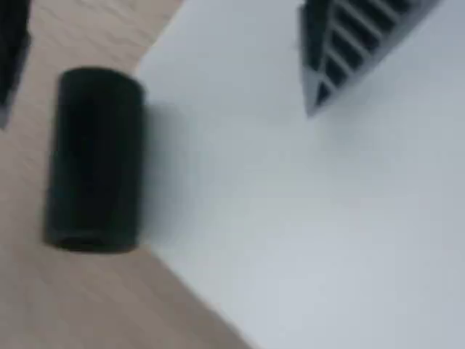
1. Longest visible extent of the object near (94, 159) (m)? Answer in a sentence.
Lengthwise, the object near (94, 159) comes in at around 0.062 meters.
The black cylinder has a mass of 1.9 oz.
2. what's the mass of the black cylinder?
The black cylinder's mass is 1.9 oz.
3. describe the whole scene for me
A black cylinder lies partly over the edge of a plain white sheet or board on a light wood-look surface. A dark, ribbed, pointed gripper finger comes in from the top, and another dark piece shows at the left edge. The image is quite blurry.
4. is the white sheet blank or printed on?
looks blank
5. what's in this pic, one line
A blurry close-up of a black cylindrical object by a white sheet on a light brown surface, with a ribbed gripper finger above.
